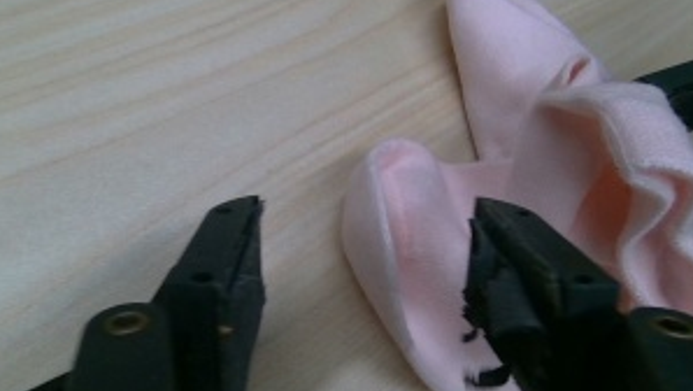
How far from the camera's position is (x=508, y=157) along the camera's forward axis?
154 millimetres

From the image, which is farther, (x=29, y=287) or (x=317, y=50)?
(x=317, y=50)

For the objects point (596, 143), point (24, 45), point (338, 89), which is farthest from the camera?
point (338, 89)

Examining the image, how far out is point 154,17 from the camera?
146 millimetres

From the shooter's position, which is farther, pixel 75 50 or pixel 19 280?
pixel 75 50

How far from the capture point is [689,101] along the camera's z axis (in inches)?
5.86

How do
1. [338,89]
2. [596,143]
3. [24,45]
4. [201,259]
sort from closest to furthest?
[201,259] → [596,143] → [24,45] → [338,89]

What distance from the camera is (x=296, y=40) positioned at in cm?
16.1

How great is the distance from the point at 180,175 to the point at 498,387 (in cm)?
9.5

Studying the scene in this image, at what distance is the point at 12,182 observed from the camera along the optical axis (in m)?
0.113

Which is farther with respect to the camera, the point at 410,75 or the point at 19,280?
the point at 410,75

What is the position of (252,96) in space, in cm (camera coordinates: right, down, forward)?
(-2.7, -2.9, 14.6)

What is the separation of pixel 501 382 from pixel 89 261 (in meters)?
0.101

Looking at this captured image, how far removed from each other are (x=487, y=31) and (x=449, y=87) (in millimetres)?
21

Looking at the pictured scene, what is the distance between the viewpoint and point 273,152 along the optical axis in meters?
0.141

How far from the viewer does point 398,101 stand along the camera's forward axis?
0.540 ft

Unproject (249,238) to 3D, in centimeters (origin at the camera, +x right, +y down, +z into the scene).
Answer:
(-1.7, 0.8, 8.9)

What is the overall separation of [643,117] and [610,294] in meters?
0.036

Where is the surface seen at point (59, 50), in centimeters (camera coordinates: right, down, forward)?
(-7.7, -3.9, 13.1)

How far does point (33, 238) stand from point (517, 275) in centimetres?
10.2

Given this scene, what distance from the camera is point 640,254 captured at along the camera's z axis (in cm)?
9.5

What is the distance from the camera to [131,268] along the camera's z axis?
0.114m

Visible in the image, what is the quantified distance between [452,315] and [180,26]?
11.1 centimetres
